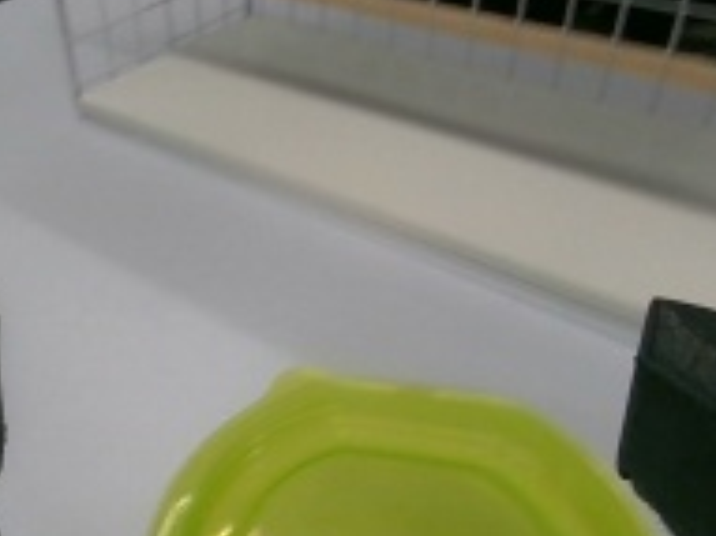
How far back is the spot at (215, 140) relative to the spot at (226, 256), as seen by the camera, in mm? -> 57 millimetres.
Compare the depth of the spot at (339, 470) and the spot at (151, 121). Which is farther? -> The spot at (151, 121).
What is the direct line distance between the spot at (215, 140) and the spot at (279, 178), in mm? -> 49 millimetres.
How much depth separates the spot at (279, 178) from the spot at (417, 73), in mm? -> 91 millimetres.
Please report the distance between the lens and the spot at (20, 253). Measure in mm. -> 350 millimetres.
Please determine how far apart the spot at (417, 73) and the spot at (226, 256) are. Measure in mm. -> 185 millimetres.
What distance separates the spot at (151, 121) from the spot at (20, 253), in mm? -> 112 millimetres.
